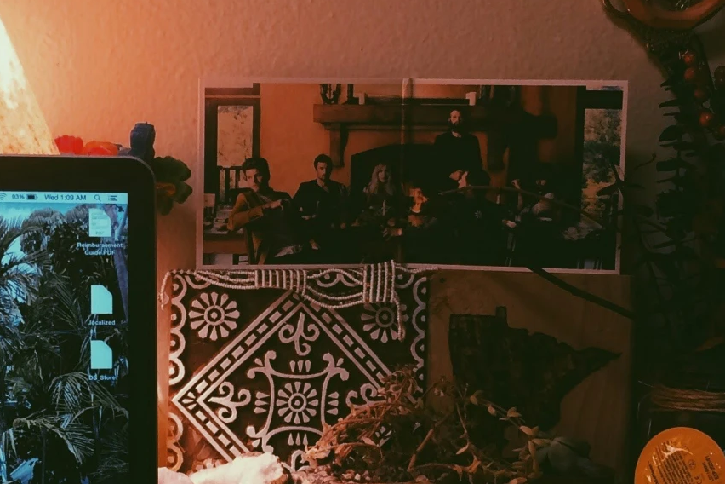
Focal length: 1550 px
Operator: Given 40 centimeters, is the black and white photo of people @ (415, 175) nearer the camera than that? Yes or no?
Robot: No
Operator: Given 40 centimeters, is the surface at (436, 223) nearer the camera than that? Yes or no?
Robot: No
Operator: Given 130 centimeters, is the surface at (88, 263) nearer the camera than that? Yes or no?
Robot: Yes
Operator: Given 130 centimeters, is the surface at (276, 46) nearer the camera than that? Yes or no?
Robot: Yes
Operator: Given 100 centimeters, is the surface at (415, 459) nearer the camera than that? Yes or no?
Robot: Yes
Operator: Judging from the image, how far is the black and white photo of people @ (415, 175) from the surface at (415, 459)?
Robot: Approx. 22.6 centimeters
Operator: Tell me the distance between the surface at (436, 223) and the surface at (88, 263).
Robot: Approx. 35.9 centimeters
